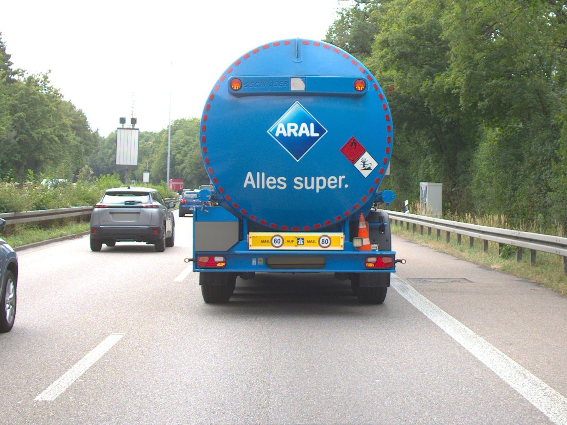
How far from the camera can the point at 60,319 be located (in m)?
14.4

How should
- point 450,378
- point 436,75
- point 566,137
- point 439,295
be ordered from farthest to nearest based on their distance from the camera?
point 436,75 > point 566,137 > point 439,295 > point 450,378

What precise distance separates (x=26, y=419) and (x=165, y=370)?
243 centimetres

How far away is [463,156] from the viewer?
5490cm

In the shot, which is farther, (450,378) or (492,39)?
(492,39)

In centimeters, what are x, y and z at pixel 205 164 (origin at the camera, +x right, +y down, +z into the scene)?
(-91, -56, 1417)

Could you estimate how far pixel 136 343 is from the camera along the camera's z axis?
12192 millimetres

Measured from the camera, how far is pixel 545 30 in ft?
95.8

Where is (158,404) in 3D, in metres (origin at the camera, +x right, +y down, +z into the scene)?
(-0.90, 1.38, 8.78)

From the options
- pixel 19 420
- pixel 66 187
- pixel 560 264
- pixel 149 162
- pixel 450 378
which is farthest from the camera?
pixel 149 162

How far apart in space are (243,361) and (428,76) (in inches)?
1243

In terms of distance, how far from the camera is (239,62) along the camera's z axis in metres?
14.1

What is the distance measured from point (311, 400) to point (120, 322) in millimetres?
5534

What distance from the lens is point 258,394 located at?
30.5ft

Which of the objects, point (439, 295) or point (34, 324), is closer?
point (34, 324)

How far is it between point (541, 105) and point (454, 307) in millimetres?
20495

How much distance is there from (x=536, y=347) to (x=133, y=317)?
16.5 ft

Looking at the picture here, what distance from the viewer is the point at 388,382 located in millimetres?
9889

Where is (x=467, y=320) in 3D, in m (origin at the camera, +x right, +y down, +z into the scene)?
(2.22, 1.29, 14.61)

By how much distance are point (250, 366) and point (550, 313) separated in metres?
6.08

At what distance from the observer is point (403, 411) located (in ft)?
28.2

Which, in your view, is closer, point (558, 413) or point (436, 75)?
point (558, 413)

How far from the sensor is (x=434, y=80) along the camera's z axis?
41298 mm
